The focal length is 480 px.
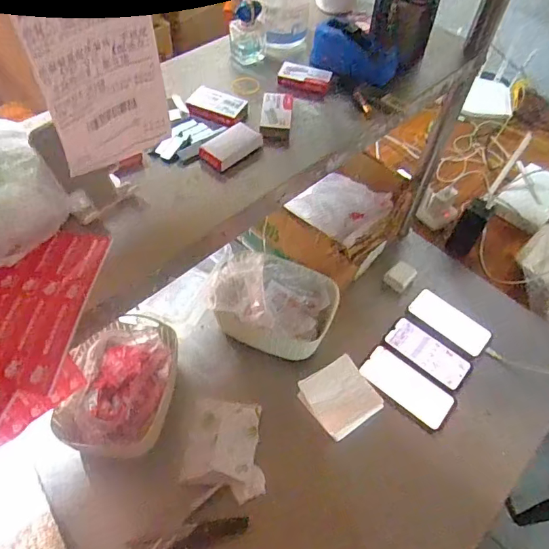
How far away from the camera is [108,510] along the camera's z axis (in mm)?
725

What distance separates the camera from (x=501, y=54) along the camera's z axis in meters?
1.274

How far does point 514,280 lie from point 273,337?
1.694 ft

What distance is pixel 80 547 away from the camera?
69.8cm

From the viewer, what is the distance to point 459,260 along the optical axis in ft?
3.437

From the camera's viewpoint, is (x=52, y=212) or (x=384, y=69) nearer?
(x=52, y=212)

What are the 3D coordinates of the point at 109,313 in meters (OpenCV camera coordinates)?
(-0.153, 0.036, 0.443)

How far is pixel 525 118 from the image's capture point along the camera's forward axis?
4.295 feet

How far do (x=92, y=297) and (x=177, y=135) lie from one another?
0.226 m

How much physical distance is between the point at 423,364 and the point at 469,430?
5.05 inches

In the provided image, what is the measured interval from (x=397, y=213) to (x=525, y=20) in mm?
758

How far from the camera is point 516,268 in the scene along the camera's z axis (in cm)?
97.7

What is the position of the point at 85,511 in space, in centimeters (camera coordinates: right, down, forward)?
(-28.3, 35.5, 71.5)

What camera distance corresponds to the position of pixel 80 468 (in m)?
0.730

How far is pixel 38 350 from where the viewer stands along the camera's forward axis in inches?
15.65

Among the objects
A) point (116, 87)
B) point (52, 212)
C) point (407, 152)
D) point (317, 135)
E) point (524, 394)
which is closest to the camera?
point (116, 87)

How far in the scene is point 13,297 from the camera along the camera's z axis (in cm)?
42.1

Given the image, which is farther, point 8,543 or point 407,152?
point 407,152

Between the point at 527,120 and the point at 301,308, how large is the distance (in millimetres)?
923

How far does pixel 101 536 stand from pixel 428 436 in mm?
532

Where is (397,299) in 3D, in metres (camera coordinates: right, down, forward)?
(0.244, 0.049, 0.947)

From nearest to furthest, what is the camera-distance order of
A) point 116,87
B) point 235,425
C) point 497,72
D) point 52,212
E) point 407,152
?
point 116,87 → point 52,212 → point 235,425 → point 407,152 → point 497,72

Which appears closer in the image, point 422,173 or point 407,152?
point 422,173
